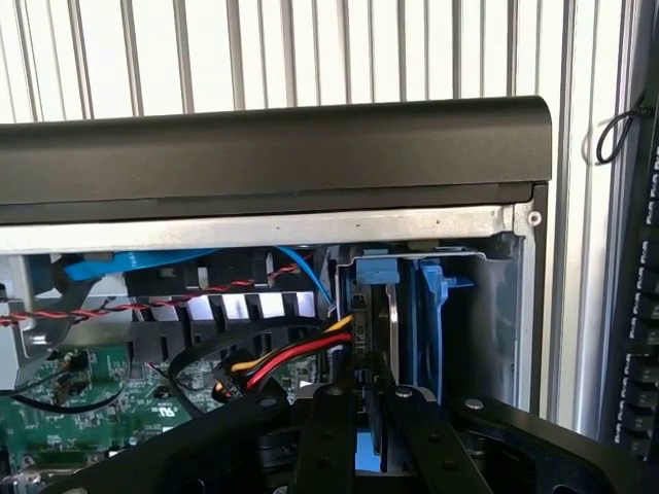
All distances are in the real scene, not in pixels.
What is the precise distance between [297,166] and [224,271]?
95 mm

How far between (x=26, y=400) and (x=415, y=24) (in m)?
0.410

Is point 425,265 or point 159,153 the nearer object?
point 159,153

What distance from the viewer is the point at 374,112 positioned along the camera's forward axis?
14.1 cm

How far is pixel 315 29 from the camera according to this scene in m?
0.298

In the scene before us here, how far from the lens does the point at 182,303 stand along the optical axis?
0.227m

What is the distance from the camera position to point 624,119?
29.8cm

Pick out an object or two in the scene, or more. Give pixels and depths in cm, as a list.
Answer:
- black computer case wall (272, 149): 14.1 cm

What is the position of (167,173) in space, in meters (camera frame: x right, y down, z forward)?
(-0.057, -0.028, 0.143)

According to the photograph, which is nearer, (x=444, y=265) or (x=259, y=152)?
(x=259, y=152)

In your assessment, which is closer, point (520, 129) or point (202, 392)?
point (520, 129)

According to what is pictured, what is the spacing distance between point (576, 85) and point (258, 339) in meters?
0.289

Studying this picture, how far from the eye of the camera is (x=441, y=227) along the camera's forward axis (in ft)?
0.470

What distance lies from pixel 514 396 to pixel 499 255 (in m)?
0.058

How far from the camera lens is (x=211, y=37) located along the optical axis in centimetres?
30.1

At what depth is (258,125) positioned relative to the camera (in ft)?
0.467

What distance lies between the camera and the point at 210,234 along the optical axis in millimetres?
148

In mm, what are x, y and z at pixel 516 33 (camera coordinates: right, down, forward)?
(137, -159, 292)
